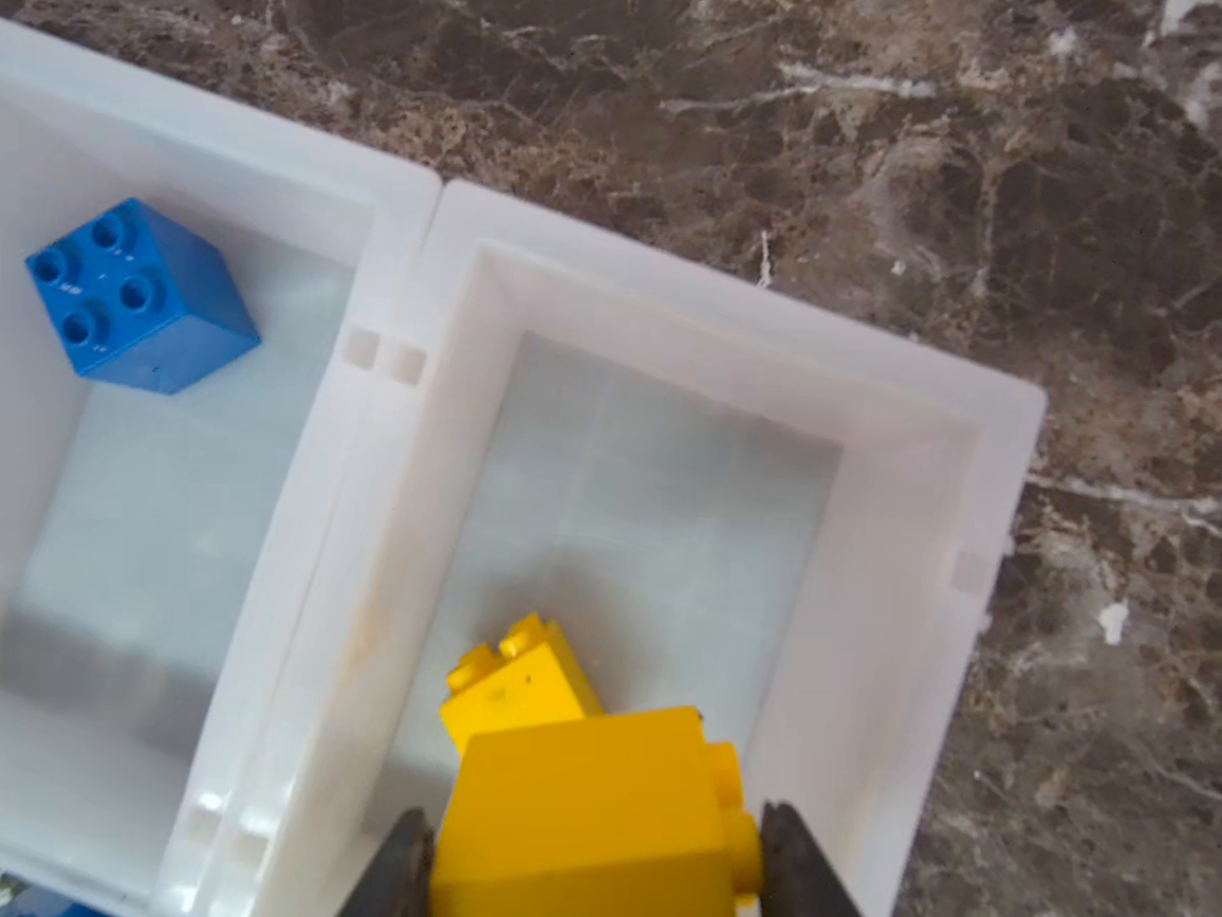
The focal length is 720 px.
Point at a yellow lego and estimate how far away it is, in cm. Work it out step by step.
Pixel: (591, 905)
Opposite edges: (431, 913), (759, 885)
Apparent span = sqrt((759 - 431)**2 + (913 - 885)**2) = 329 px
Real span ~ 3.7 cm
Depth = focal length * real span / apparent span = 720 * 3.7 / 329 = 8.1 cm
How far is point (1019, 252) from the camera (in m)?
0.212
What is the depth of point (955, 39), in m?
0.215
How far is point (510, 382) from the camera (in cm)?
20.9
